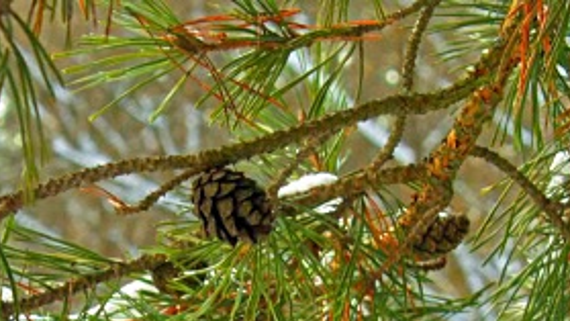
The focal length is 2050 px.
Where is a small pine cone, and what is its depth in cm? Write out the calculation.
Position in the image: (231, 207)
Opposite edges: (195, 180), (270, 232)
Apparent size = sqrt((270 - 195)^2 + (232 - 180)^2) = 91 px
Physical size: about 4.1 cm
Depth = focal length * physical size / apparent size = 2050 * 4.1 / 91 = 92.4 cm
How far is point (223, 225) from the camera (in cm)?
92.3
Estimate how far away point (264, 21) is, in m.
1.023
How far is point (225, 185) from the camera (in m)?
0.915
